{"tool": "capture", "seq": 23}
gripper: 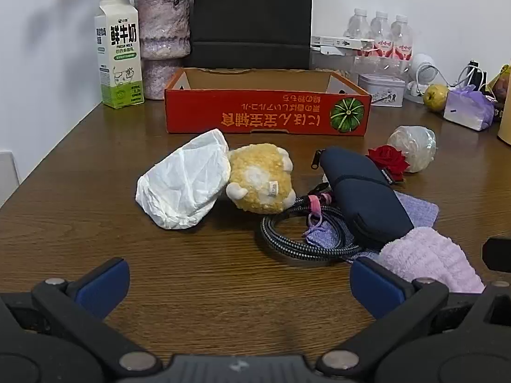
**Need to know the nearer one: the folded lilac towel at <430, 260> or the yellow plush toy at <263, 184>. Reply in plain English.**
Of the two, the folded lilac towel at <430, 260> and the yellow plush toy at <263, 184>, the one nearest the camera is the folded lilac towel.

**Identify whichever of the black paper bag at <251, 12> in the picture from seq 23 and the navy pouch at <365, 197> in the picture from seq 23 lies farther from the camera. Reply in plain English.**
Measured from the camera, the farther of the black paper bag at <251, 12> in the picture from seq 23 and the navy pouch at <365, 197> in the picture from seq 23 is the black paper bag.

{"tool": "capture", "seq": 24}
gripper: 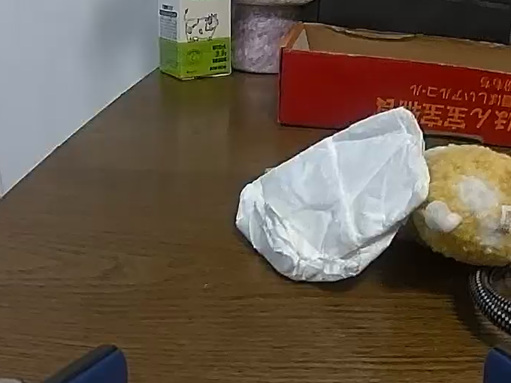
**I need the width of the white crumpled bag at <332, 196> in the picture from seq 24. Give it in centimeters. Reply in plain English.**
Width-wise, the white crumpled bag at <332, 196> in the picture from seq 24 comes in at 9.6 centimeters.

